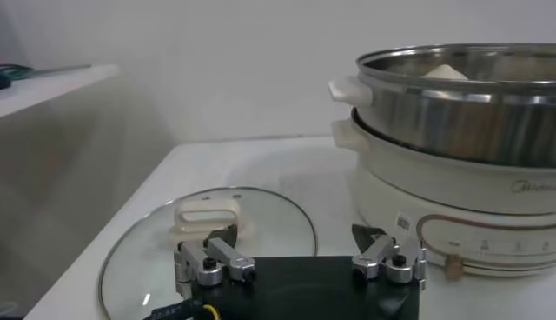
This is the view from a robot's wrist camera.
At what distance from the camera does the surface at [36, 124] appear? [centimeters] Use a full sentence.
The distance between the lens and the surface at [36, 124] is 73.3 cm.
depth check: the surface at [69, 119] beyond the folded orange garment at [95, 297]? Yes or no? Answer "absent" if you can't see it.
absent
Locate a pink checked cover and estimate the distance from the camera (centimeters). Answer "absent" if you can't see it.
absent
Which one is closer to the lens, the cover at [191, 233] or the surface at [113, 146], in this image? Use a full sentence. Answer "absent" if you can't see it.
Of the cover at [191, 233] and the surface at [113, 146], the shallower in depth is the cover at [191, 233].
